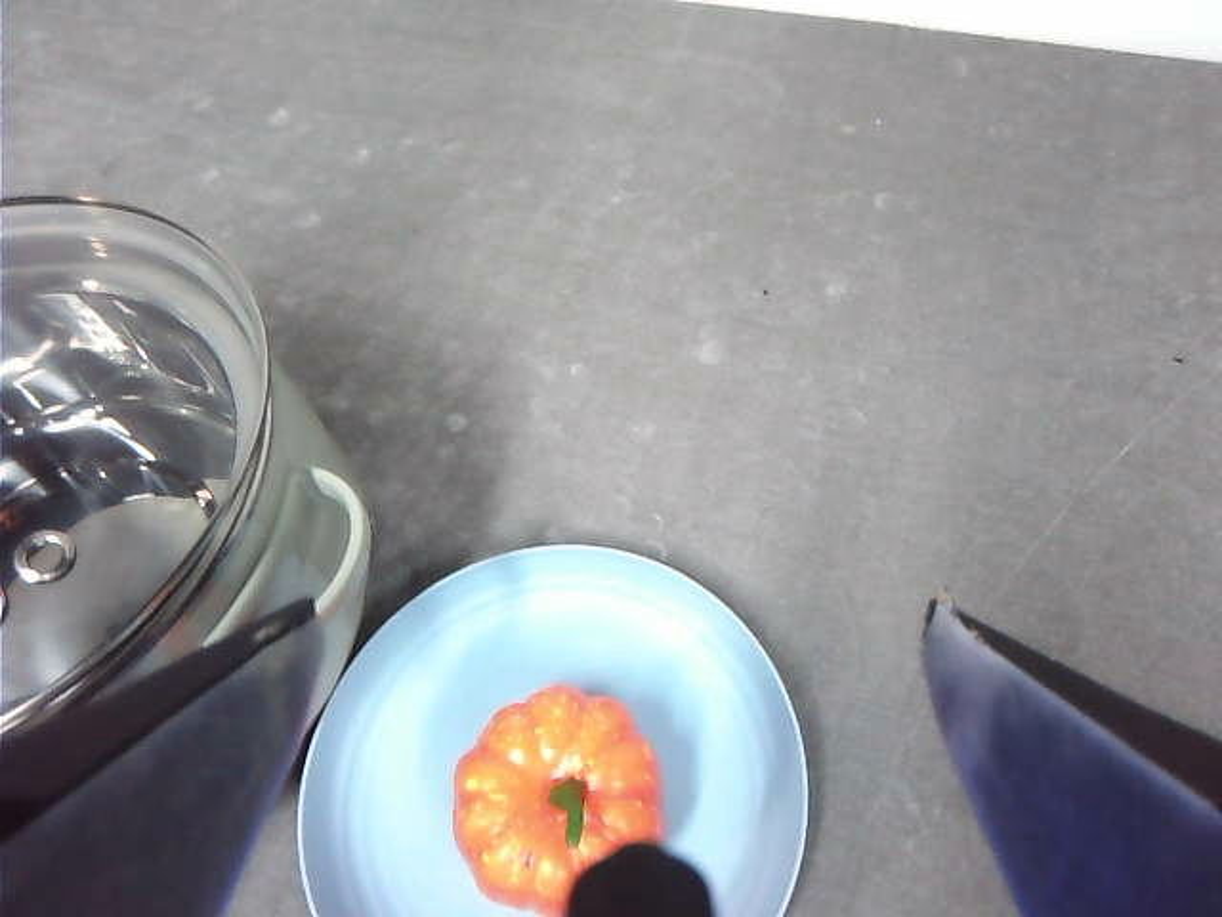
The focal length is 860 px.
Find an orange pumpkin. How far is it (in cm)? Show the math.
Location: (558, 784)
Endpoints: (466, 858), (638, 732)
Size in the image = sqrt((638 - 466)^2 + (858 - 732)^2) = 213 px
Physical size ≈ 7.4 cm
Depth = focal length * physical size / size in the image = 860 * 7.4 / 213 = 29.9 cm
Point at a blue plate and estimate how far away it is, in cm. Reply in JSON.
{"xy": [596, 619], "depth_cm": 39.6}
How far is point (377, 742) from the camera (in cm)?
36.9
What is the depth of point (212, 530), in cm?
27.8
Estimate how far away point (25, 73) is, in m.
0.652
